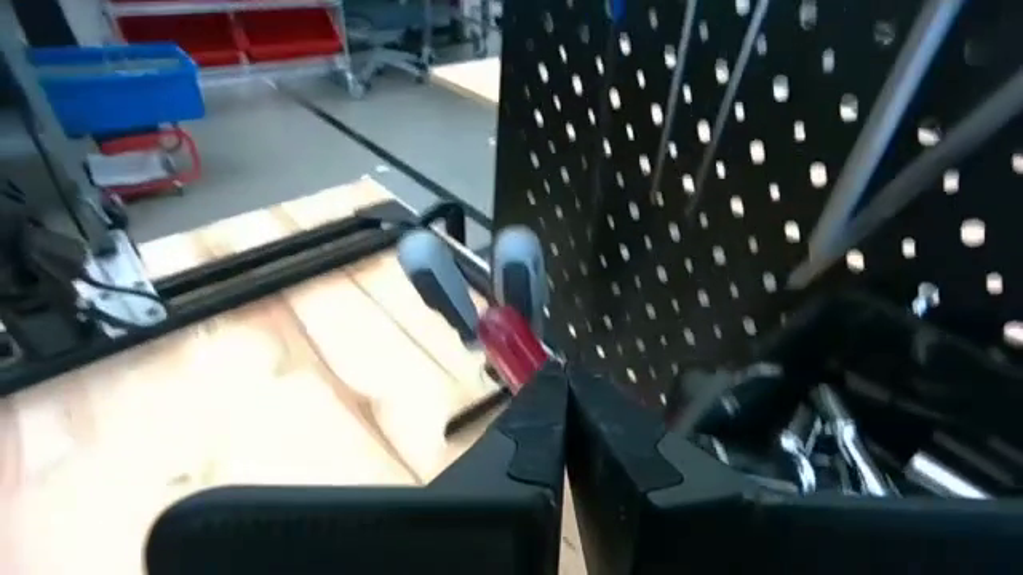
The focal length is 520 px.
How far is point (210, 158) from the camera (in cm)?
251.7
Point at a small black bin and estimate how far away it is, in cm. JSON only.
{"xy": [831, 424], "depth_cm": 18.6}
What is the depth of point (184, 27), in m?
2.78
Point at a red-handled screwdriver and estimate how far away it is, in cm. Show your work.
Position in the image: (512, 344)
Edges: (487, 360), (531, 331)
Span in the image = √((531 - 487)² + (360 - 331)²) = 53 px
Real span ≈ 2.6 cm
Distance from the camera = focal length × real span / span in the image = 520 × 2.6 / 53 = 25.5 cm
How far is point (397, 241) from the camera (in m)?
0.65
